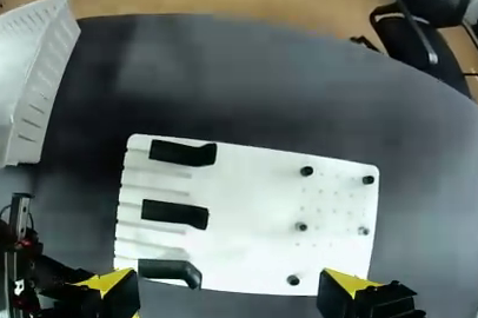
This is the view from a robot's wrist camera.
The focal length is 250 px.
(1) From this photo, how wide is the board at [251, 220]? [centimetres]
Solution: The board at [251, 220]: about 15.7 centimeters.
(2) How far does the board at [251, 220] lie from the point of view of this shot? [centimetres]
Solution: 25.9 centimeters or so.
